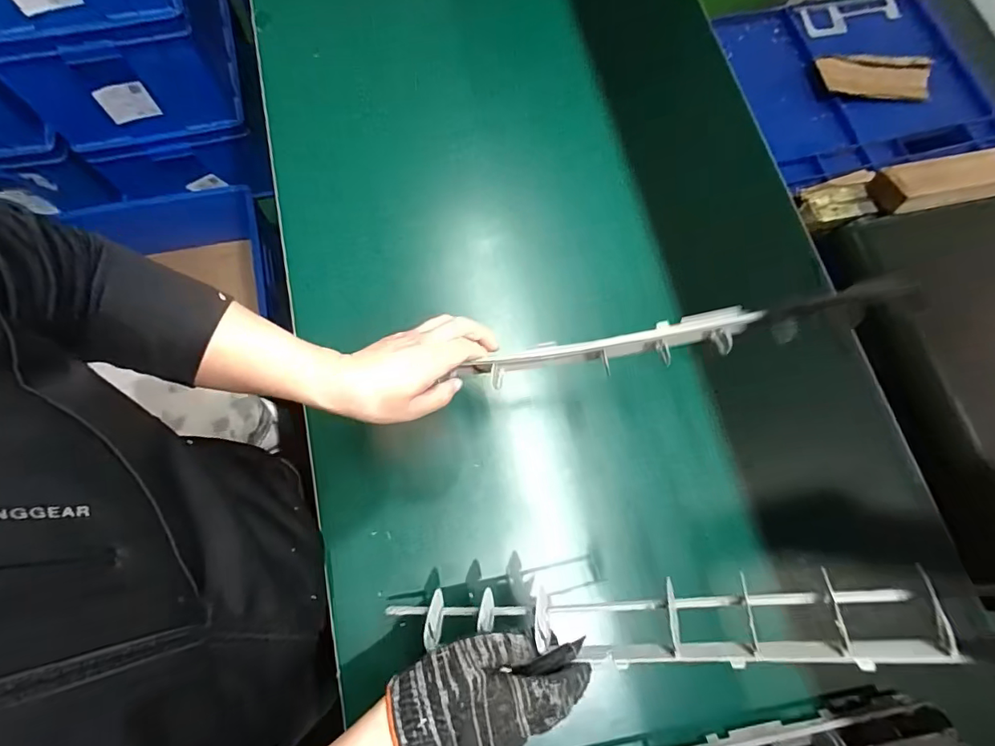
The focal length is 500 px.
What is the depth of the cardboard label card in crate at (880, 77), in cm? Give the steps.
Edge pixels: (817, 70), (930, 74)
Real size: about 16.8 cm
Size in pixels = sqrt((930 - 817)^2 + (74 - 70)^2) = 113 px
Depth = focal length * real size / size in pixels = 500 * 16.8 / 113 = 74.3 cm
